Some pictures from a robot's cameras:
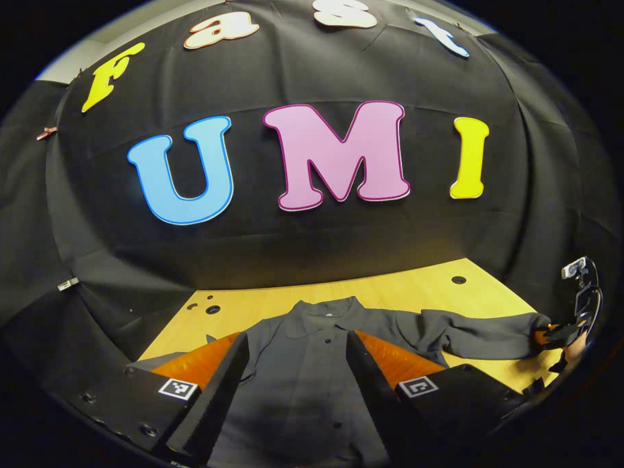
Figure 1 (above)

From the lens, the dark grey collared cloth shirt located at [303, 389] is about 0.334 m away.
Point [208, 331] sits 0.521 m from the camera.
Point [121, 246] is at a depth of 0.576 m.
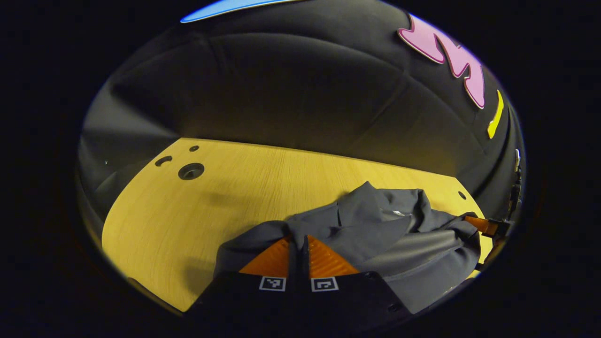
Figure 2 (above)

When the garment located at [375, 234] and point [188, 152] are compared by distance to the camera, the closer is the garment located at [375, 234].
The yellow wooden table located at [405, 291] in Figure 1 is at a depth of 0.617 m.
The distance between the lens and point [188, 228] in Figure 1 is 0.577 m.
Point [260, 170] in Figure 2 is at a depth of 0.262 m.
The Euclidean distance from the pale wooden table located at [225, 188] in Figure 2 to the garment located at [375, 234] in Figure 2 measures 0.231 m.
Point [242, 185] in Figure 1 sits 0.530 m from the camera.
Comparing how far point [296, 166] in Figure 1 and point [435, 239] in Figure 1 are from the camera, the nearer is point [296, 166] in Figure 1.
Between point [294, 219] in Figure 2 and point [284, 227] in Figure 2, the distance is 0.035 m.
